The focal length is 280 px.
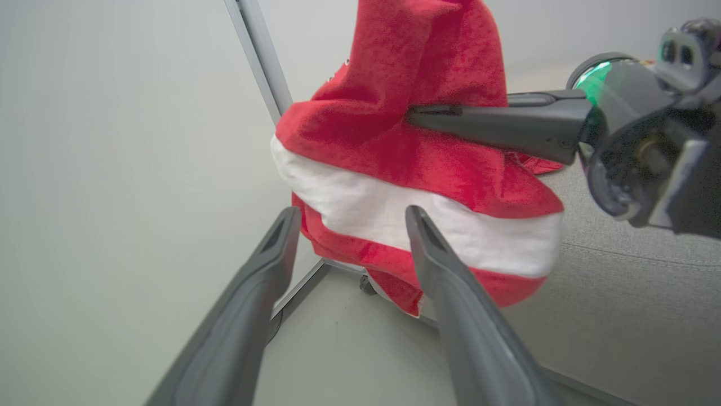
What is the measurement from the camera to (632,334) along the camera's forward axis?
28.6 centimetres

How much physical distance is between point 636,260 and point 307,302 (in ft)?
2.371

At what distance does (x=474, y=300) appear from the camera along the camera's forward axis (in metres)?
0.061

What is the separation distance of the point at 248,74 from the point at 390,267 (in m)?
0.597

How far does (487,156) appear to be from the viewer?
139 millimetres

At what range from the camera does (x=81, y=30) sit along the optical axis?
1.255 feet

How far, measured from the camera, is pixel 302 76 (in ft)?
2.319

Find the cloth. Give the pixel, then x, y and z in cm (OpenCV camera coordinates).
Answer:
(394, 141), at (1.9, -2.9, 15.5)

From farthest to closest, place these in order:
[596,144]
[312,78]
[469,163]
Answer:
[312,78]
[469,163]
[596,144]

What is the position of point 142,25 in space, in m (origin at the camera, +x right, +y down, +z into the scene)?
(-0.366, -0.282, 0.440)

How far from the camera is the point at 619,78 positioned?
0.362 ft

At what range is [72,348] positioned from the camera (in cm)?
40.9

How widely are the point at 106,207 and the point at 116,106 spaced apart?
164 mm

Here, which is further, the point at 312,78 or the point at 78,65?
the point at 312,78

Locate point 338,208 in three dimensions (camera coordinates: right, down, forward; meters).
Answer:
(-0.012, 0.008, 0.149)

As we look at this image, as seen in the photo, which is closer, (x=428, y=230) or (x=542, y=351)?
(x=428, y=230)

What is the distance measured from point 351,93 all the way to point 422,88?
4.1 centimetres

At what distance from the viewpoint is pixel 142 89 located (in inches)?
17.82
